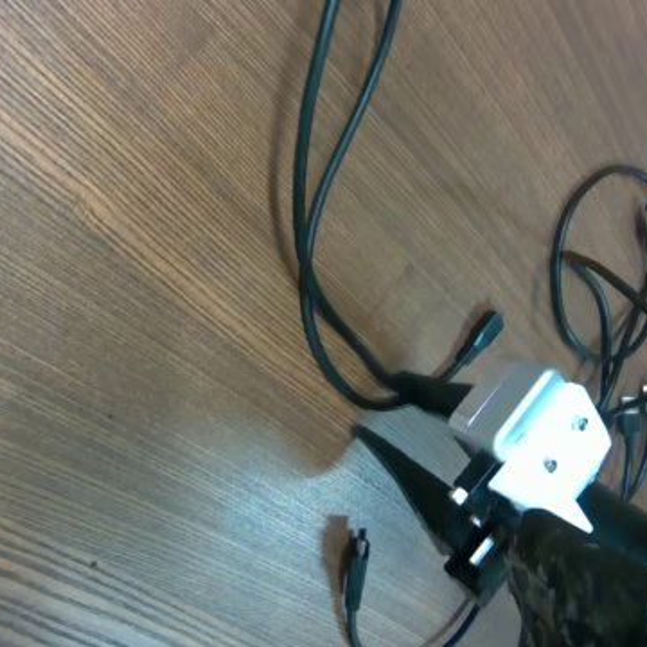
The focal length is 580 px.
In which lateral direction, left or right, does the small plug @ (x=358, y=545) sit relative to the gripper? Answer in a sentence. From the hand's current position, the small plug @ (x=358, y=545) is to the right.
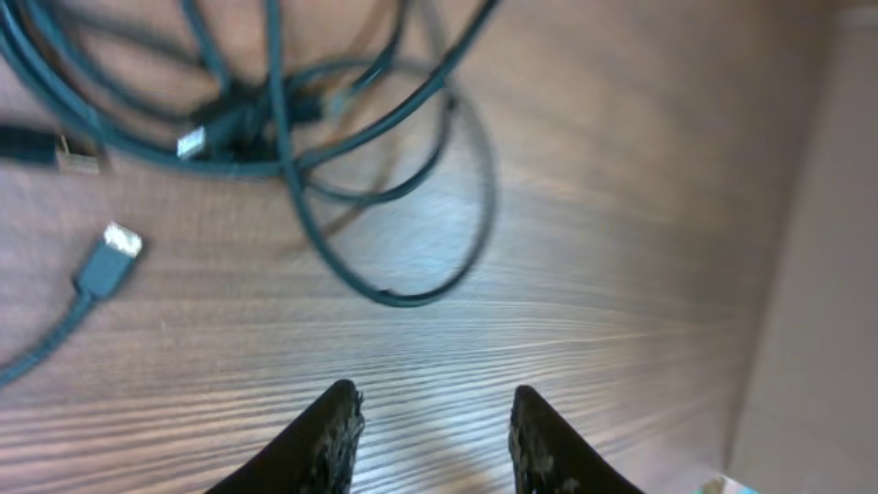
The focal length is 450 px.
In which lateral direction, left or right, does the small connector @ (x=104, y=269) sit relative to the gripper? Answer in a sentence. From the hand's current position, the small connector @ (x=104, y=269) is to the left.
